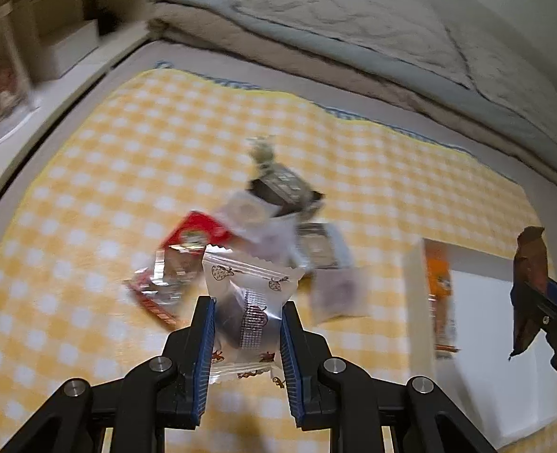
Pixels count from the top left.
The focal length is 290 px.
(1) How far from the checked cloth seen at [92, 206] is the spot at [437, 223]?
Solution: 49.1 cm or so.
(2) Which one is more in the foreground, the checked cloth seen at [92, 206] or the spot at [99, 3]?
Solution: I'd say the checked cloth seen at [92, 206].
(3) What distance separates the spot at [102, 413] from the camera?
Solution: The spot at [102, 413] sits about 5.6 cm away.
